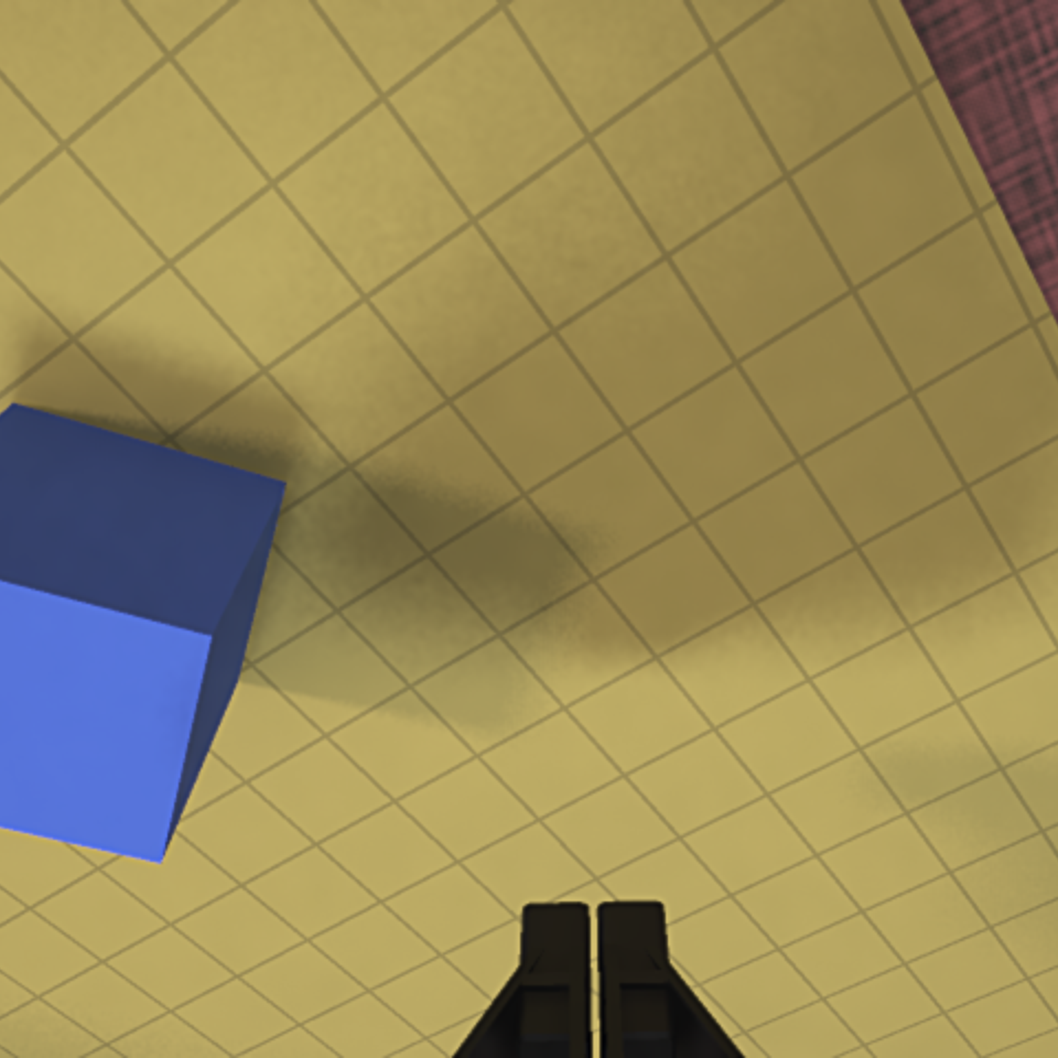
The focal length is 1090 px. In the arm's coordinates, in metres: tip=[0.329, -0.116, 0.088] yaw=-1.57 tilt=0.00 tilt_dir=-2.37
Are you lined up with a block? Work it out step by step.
Block: at (56, 631)
Spot straight below the gripper: (588, 706)
Gap right in the image ≈ -0.060 m
Gap up in the image ≈ 0.043 m
Image right, in the arm's axes = (cos(yaw), sin(yaw)) = (cos(-1.57), sin(-1.57)) = (0.001, -1.000)
Image up, in the arm's axes = (-sin(yaw), cos(yaw)) = (1.000, 0.001)
Move = gap right × image right + gap up × image up = -0.060 × (0.001, -1.000) + 0.043 × (1.000, 0.001) = (0.043, 0.060) m
New position = tip + move = (0.329, -0.116) + (0.043, 0.060) = (0.372, -0.056) m
Length of the move = √(0.043² + 0.060²) = 0.074 m
Lined up (within 0.02 m)? 0.074 ≥ 0.02, so no
